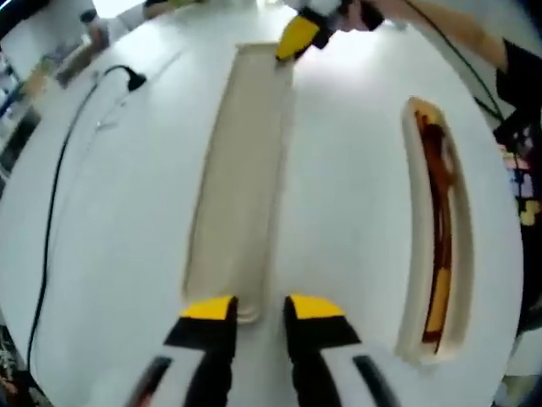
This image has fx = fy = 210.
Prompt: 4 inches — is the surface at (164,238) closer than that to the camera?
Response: no

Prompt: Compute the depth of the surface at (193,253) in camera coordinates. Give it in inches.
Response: about 5.3 inches

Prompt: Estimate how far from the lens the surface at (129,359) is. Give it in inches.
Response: about 3.9 inches

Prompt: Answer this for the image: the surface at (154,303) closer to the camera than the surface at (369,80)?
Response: yes

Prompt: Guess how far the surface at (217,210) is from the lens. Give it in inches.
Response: about 5.8 inches

